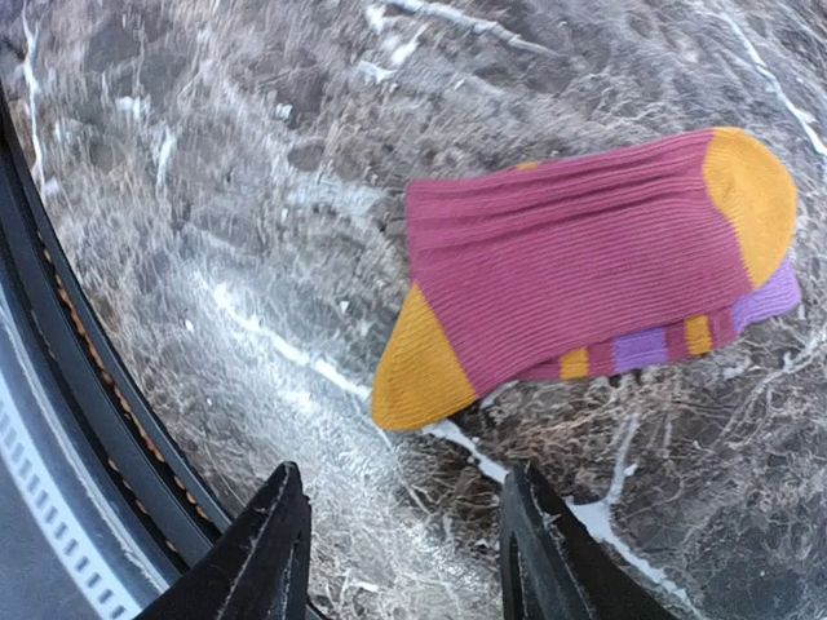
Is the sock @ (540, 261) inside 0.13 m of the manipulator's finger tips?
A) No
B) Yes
B
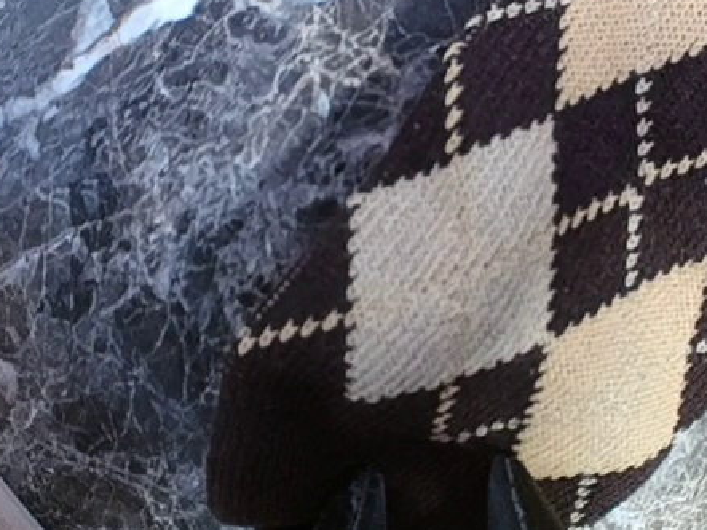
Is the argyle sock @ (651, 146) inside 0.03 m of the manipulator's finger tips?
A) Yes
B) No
B
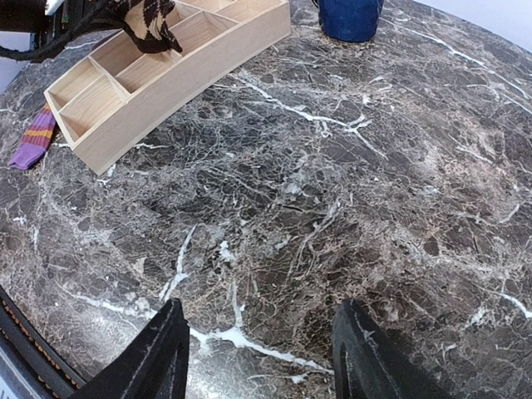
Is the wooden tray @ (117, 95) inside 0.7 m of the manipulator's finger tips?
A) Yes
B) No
A
